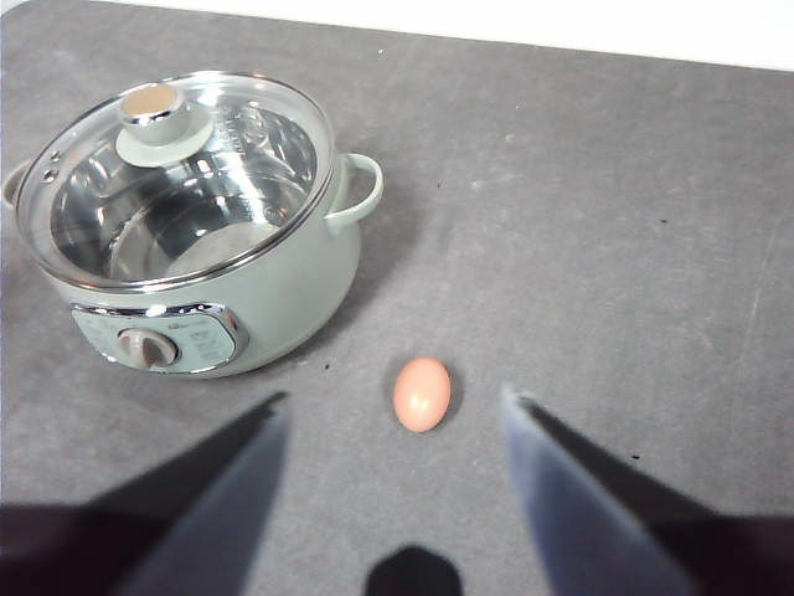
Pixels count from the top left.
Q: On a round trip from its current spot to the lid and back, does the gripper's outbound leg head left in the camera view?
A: yes
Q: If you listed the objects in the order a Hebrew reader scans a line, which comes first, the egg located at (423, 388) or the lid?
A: the egg
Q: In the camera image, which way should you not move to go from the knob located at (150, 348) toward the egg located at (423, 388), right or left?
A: left
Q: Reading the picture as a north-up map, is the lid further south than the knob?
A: no
